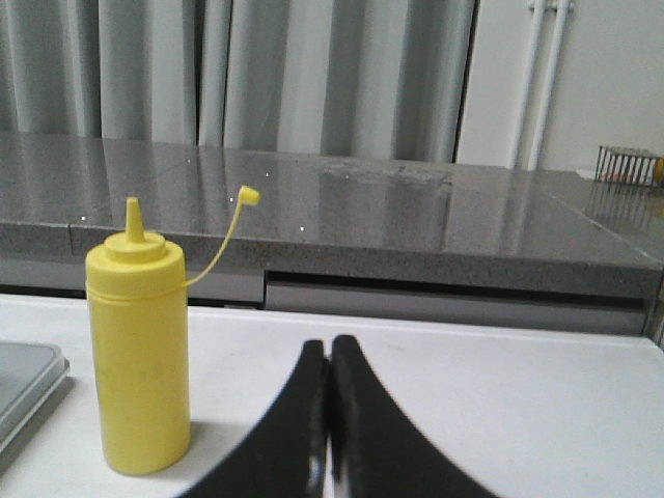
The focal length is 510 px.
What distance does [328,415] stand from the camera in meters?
0.086

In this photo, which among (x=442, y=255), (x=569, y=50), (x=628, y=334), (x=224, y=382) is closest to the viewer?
(x=224, y=382)

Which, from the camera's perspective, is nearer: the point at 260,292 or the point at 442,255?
the point at 442,255

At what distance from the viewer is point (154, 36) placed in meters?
1.116

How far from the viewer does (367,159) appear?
3.746ft

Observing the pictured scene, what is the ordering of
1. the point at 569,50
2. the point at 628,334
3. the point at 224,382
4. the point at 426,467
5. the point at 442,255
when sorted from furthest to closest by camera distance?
the point at 569,50 → the point at 628,334 → the point at 442,255 → the point at 224,382 → the point at 426,467

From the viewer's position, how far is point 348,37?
44.63 inches

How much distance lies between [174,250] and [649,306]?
54.5cm

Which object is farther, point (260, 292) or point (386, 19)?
point (386, 19)

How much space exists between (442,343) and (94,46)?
1.030m

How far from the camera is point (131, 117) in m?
1.196

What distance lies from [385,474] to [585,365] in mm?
558

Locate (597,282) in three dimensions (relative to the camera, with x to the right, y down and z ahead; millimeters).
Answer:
(304, 52, 583)

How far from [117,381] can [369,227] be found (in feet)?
1.273

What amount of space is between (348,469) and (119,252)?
0.942 ft

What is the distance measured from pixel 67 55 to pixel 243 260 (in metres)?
0.861

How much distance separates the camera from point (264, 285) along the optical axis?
24.65 inches

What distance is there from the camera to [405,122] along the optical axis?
117.2 cm

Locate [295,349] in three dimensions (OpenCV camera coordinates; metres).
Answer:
(-0.036, 0.119, 0.543)

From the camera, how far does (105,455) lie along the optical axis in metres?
0.367

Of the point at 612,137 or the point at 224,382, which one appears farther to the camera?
the point at 612,137

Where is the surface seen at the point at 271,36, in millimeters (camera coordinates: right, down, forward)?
(-128, -445, 1142)

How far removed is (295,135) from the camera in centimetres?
119.5
